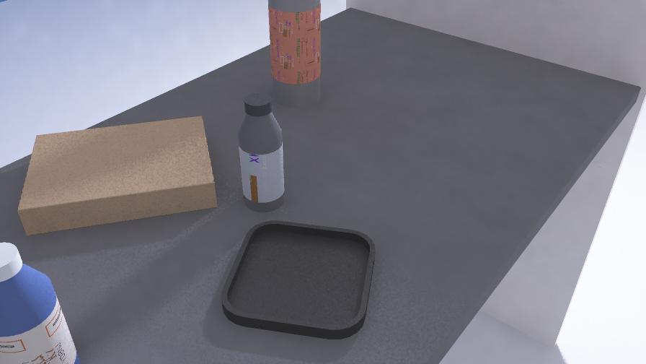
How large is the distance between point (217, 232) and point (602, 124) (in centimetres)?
59.1

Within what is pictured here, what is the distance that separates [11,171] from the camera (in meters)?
0.77

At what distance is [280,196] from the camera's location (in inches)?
27.80

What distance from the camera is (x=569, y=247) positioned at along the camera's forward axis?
3.971 feet

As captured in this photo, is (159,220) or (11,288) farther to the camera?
(159,220)

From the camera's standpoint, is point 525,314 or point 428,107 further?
point 525,314

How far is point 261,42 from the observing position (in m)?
2.79

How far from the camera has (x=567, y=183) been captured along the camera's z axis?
0.76 m

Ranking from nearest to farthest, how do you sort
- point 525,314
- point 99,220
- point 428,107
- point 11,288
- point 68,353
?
point 11,288 < point 68,353 < point 99,220 < point 428,107 < point 525,314

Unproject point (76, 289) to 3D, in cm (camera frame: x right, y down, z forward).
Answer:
(-25.1, 11.0, 60.2)

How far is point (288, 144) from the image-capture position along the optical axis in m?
0.83

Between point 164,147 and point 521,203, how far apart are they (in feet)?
1.48

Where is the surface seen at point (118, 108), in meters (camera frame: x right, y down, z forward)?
(-0.781, -0.280, 2.261)

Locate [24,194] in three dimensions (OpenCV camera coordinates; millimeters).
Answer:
(-338, 14, 669)

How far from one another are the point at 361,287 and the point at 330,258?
0.175 ft

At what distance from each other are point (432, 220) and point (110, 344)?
37.3 centimetres

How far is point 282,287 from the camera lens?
602 mm

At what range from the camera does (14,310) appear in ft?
1.46

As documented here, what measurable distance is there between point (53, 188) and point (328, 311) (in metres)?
0.35

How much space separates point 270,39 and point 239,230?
0.33 meters

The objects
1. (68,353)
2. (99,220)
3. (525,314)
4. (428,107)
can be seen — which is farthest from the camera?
(525,314)

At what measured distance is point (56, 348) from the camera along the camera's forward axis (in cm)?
48.4
